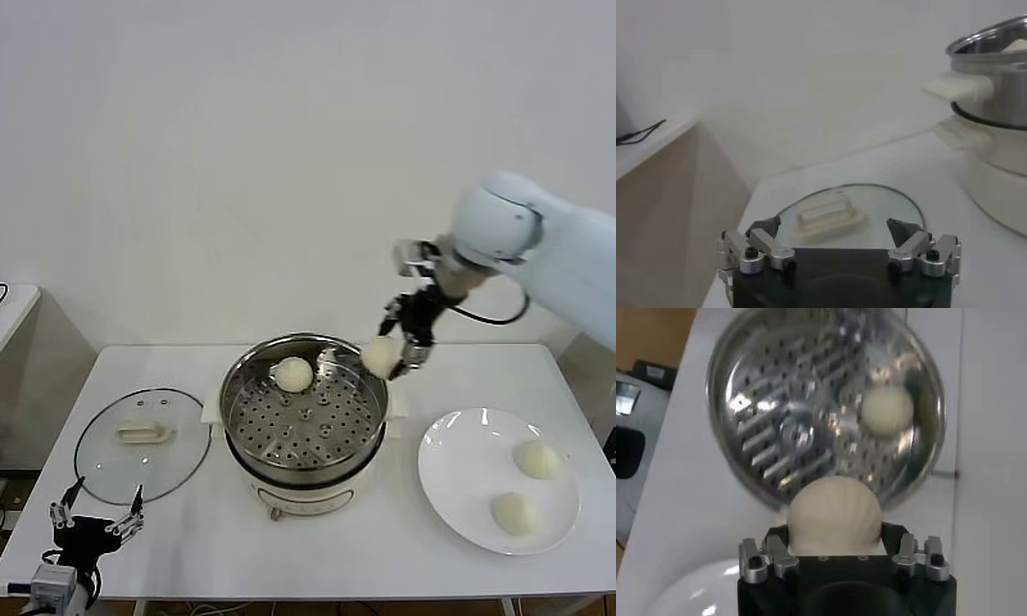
Euclidean distance the cover at <835, 216> to point <661, 95> = 50.9 centimeters.
est. distance point <773, 287> to point <690, 78> = 60.9 centimeters.
the cover at <835, 216> depth estimate = 40.3 centimeters.
distance point <913, 131> to point <852, 154> = 15.5 centimeters.
depth excess of point <690, 78> over point <967, 227> = 25.7 centimeters.
more distant of point <773, 287> / point <913, 131> = Point <913, 131>.
camera-to-point <852, 154> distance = 67.0 centimeters.
point <803, 37> camera depth = 57.7 centimeters.
